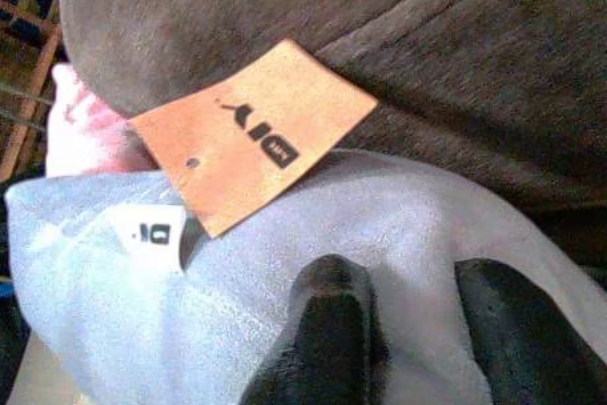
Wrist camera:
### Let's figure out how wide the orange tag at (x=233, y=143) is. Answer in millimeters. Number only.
52

